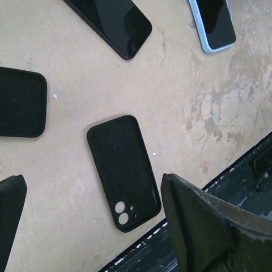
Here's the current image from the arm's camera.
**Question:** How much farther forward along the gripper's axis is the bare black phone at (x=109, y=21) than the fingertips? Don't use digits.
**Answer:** Twenty-five centimetres

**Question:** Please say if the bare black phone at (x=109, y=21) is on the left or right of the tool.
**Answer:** Right

